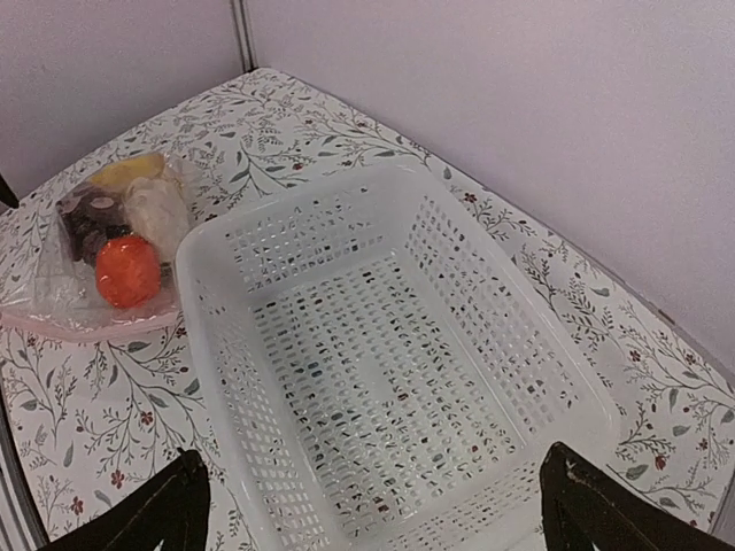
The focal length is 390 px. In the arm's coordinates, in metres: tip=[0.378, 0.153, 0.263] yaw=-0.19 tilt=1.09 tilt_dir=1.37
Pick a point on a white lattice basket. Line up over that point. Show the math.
White lattice basket: pixel (392, 379)
Going straight down, the gripper lands at: (373, 512)
Gap right in the image: about 0.021 m
Gap up in the image: about 0.127 m
Image right, in the arm's axes = (cos(yaw), sin(yaw)) = (cos(-0.19), sin(-0.19)) = (0.982, -0.189)
Image up, in the arm's axes = (-sin(yaw), cos(yaw)) = (0.189, 0.982)
Move = gap right * image right + gap up * image up = 0.021 * (0.982, -0.189) + 0.127 * (0.189, 0.982) = (0.045, 0.121) m
Goal = tip + move = (0.378, 0.153) + (0.045, 0.121) = (0.423, 0.274) m
Distance to move = sqrt(0.045^2 + 0.121^2) = 0.129 m
Lined up before moving (within 0.02 m)? 0.129 >= 0.02, so no
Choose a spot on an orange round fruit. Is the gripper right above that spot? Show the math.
Orange round fruit: pixel (129, 266)
Going straight down, the gripper lands at: (373, 512)
Gap right in the image: about -0.249 m
Gap up in the image: about 0.212 m
Image right, in the arm's axes = (cos(yaw), sin(yaw)) = (cos(-0.19), sin(-0.19)) = (0.982, -0.189)
Image up, in the arm's axes = (-sin(yaw), cos(yaw)) = (0.189, 0.982)
Move = gap right * image right + gap up * image up = -0.249 * (0.982, -0.189) + 0.212 * (0.189, 0.982) = (-0.204, 0.255) m
Goal = tip + move = (0.378, 0.153) + (-0.204, 0.255) = (0.174, 0.408) m
Distance to move = sqrt((-0.204)^2 + 0.255^2) = 0.327 m
Lined up (within 0.02 m)? 0.327 >= 0.02, so no
